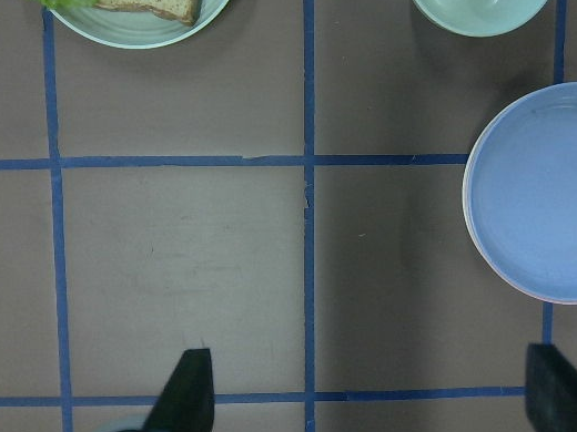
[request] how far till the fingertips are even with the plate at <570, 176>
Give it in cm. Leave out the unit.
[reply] 34.9
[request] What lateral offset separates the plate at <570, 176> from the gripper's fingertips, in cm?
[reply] 22.5 to the right
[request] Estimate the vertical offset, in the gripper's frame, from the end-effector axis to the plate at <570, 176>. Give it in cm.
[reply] 1.5 up
